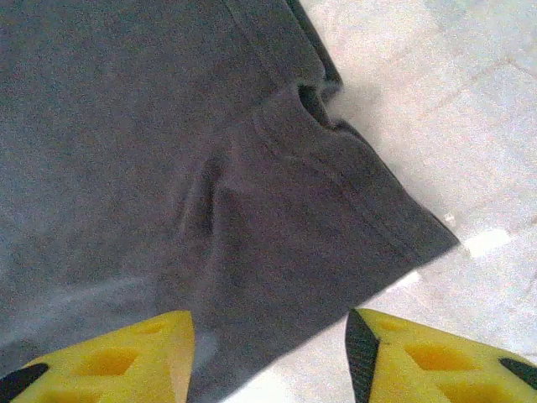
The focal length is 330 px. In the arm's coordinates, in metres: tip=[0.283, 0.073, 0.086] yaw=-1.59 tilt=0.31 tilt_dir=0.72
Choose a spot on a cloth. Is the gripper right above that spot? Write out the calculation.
Cloth: at (181, 175)
Spot straight below the gripper: (301, 238)
Offset right in the image ≈ -0.063 m
Offset up in the image ≈ 0.031 m
Image right, in the arm's axes = (cos(yaw), sin(yaw)) = (cos(-1.59), sin(-1.59)) = (-0.019, -1.000)
Image up, in the arm's axes = (-sin(yaw), cos(yaw)) = (1.000, -0.019)
Move = offset right × image right + offset up × image up = -0.063 × (-0.019, -1.000) + 0.031 × (1.000, -0.019) = (0.032, 0.062) m
New position = tip + move = (0.283, 0.073) + (0.032, 0.062) = (0.315, 0.135) m
Length of the move = √(0.032² + 0.062²) = 0.070 m
Lined up (within 0.02 m)? 0.070 ≥ 0.02, so no
